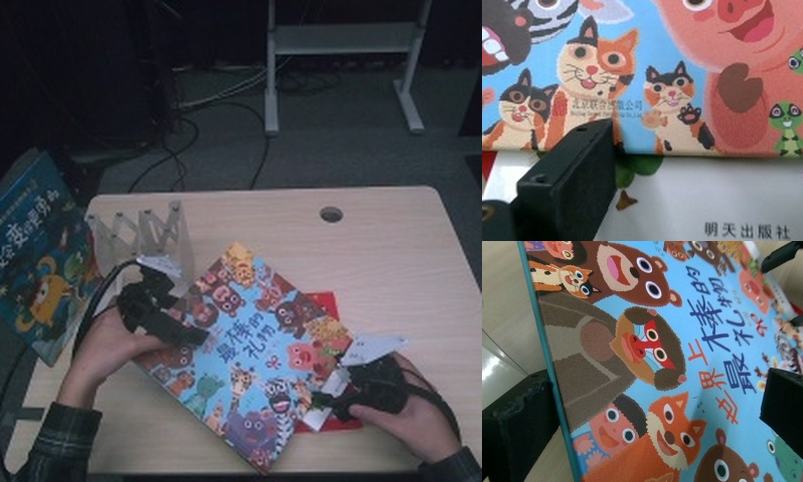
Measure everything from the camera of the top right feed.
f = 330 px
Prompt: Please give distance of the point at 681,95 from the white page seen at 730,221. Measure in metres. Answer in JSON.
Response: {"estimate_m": 0.04}

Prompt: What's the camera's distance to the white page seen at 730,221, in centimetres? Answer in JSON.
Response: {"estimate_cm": 10}

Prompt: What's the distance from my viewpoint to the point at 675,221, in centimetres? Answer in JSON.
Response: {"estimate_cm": 10}

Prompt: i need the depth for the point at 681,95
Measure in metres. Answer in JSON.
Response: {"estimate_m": 0.09}

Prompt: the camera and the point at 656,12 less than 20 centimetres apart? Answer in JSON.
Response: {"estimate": true}

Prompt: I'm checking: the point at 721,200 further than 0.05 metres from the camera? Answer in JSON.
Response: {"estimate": true}

